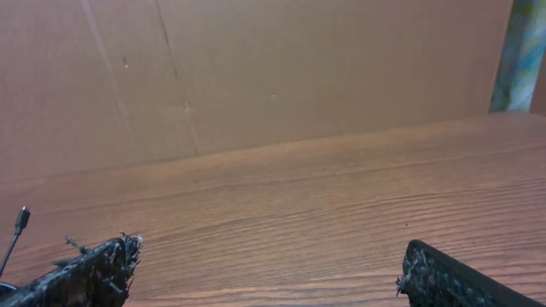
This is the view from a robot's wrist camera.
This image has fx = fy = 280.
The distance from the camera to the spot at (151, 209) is 47.5 centimeters.
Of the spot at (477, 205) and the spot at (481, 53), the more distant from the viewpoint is the spot at (481, 53).
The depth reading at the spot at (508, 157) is 44.9 centimeters.
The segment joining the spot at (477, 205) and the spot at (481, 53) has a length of 37.7 centimeters.
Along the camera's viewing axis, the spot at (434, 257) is 7.9 centimeters out.
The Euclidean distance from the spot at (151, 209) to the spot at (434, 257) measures 47.4 centimeters.
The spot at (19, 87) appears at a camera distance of 58.3 centimeters.
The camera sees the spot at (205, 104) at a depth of 60.3 centimeters.
